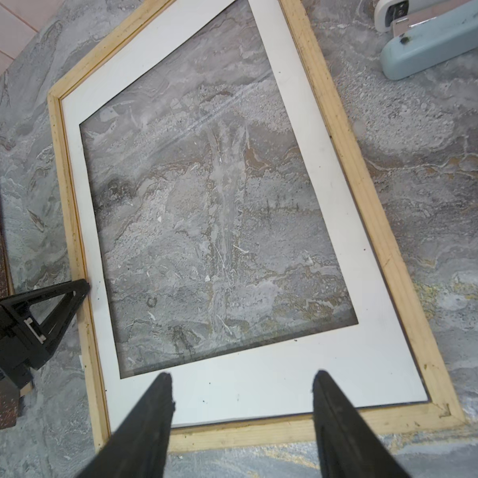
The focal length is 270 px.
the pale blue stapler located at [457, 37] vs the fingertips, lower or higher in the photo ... higher
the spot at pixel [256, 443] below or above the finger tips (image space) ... below
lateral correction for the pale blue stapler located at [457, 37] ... right
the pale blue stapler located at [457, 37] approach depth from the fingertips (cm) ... 14.6
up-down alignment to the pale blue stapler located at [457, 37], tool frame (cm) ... up: 11.7
